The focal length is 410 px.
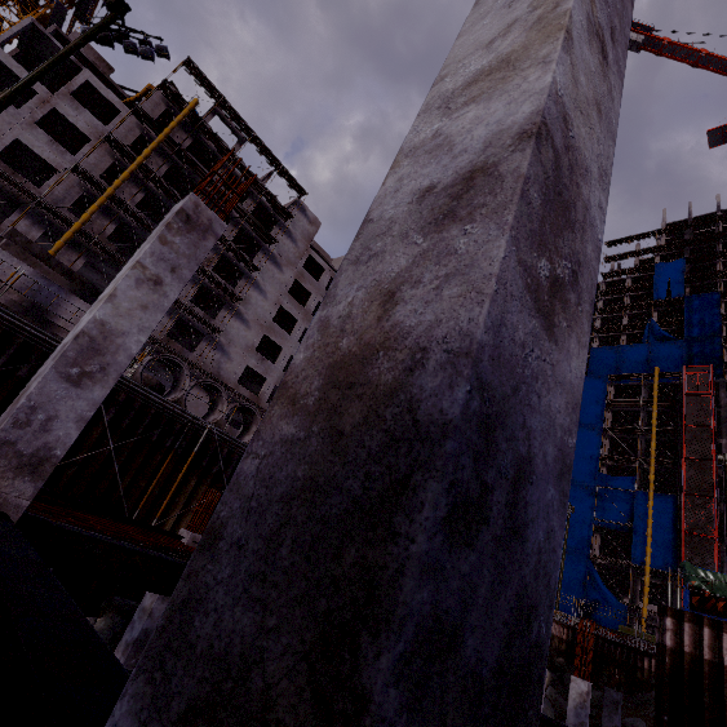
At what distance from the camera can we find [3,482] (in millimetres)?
4092

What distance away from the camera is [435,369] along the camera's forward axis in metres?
0.82

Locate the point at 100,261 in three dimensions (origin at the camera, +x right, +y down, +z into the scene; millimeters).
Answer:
(-21423, -8302, 34573)

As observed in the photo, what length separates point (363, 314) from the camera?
1.11 meters

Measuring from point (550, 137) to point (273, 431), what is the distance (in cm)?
113

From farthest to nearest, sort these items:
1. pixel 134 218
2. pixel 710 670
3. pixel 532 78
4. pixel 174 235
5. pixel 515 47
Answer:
1. pixel 134 218
2. pixel 710 670
3. pixel 174 235
4. pixel 515 47
5. pixel 532 78

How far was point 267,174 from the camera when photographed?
155ft

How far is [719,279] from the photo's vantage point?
57.6 meters

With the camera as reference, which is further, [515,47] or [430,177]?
[515,47]

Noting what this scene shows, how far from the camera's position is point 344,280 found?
1298 mm

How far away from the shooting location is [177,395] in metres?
15.1

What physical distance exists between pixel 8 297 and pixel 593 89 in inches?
708

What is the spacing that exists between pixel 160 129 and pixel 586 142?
44.9 m

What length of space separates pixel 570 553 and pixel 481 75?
55896 mm

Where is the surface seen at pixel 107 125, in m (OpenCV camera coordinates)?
(-21.31, -19.84, 35.51)

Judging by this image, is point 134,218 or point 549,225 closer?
point 549,225

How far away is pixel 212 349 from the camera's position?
133 ft

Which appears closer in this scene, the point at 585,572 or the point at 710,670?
the point at 710,670

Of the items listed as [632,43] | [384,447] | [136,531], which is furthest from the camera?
[632,43]

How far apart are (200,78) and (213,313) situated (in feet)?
73.8

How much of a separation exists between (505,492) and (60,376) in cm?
503

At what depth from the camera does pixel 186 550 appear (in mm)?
8419

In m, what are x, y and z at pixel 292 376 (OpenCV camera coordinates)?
(-0.20, 0.04, 1.16)
